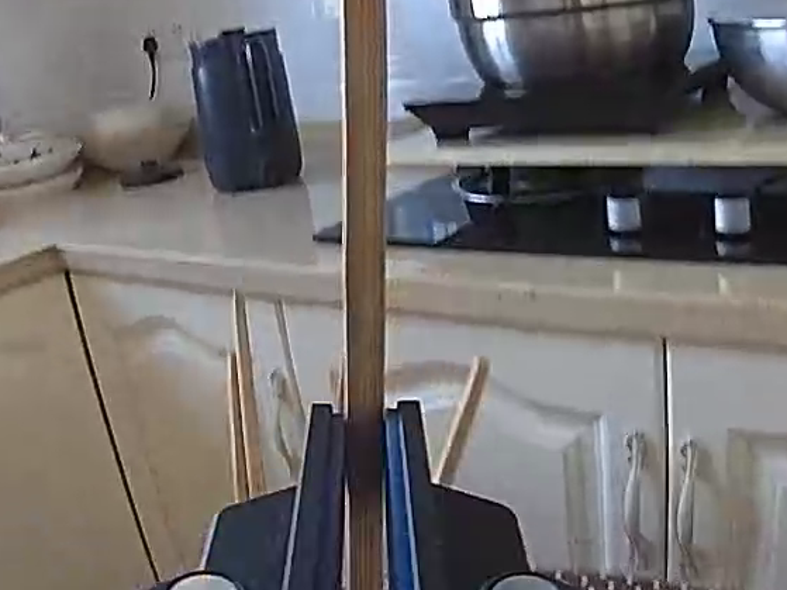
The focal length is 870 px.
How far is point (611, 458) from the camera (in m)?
0.69
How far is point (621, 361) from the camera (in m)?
0.66
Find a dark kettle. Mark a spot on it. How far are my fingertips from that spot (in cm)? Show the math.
Where the fingertips would meet: at (372, 449), depth ≈ 12.9 cm
Dark kettle: at (244, 107), depth ≈ 123.2 cm
Ahead = object depth - fingertip depth = 123.2 - 12.9 = 110.3 cm
Right of the fingertips ≈ -17.4 cm
Down from the fingertips ≈ -18.2 cm
Total distance = sqrt(ahead^2 + right^2 + down^2) = sqrt(110.3^2 + (-17.4)^2 + (-18.2)^2) = 113.1 cm
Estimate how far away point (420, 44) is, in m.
1.42
